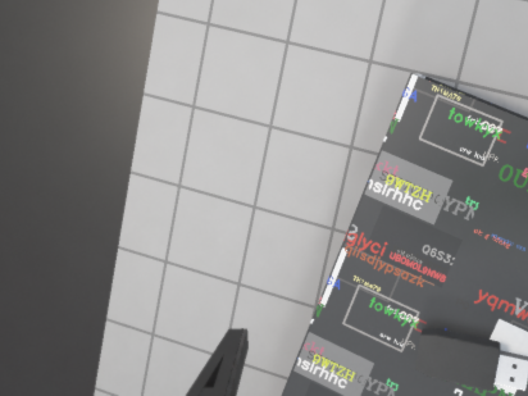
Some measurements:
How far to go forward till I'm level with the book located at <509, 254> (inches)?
Estimated 3.7 inches.
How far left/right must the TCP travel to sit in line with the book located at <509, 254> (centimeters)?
5.1 centimeters to the right to line up with the book located at <509, 254>.
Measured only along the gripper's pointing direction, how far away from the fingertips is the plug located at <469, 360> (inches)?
3.3 inches in the pointing direction.
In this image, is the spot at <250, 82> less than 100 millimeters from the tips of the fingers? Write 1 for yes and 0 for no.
0
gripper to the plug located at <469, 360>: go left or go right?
Right, that's it.
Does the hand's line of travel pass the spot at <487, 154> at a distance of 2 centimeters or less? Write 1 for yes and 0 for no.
0
